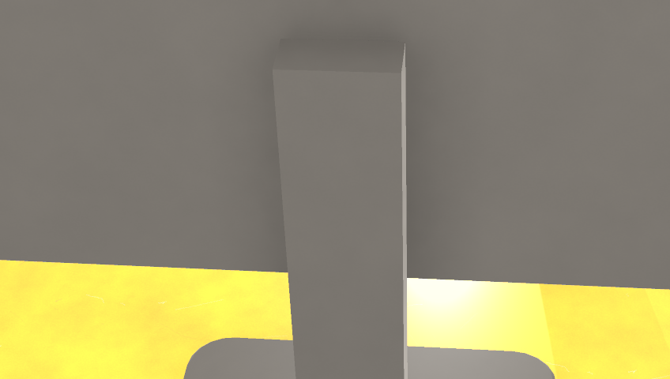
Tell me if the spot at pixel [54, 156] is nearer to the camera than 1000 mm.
yes
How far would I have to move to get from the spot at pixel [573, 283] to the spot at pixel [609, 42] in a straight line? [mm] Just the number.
139
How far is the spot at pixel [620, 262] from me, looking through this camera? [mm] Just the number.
673
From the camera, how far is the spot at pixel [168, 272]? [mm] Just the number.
920
